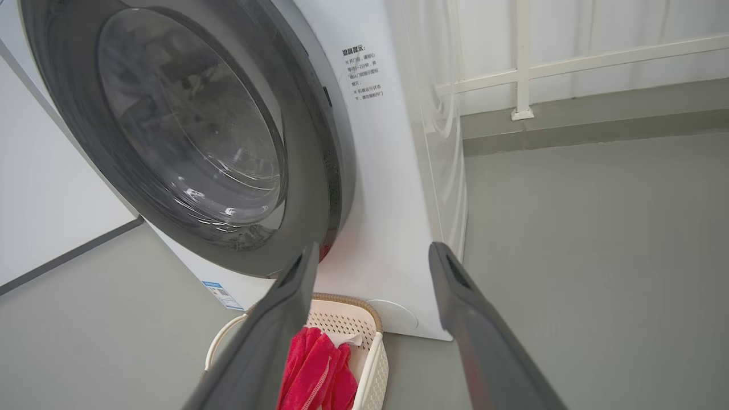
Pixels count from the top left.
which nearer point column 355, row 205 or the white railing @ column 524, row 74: point column 355, row 205
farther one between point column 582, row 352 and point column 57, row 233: point column 57, row 233
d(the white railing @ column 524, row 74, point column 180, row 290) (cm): 131.9
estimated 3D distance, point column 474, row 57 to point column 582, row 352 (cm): 93.7
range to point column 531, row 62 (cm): 92.1
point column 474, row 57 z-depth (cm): 98.1
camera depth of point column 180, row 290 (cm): 87.1
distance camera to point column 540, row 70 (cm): 90.4
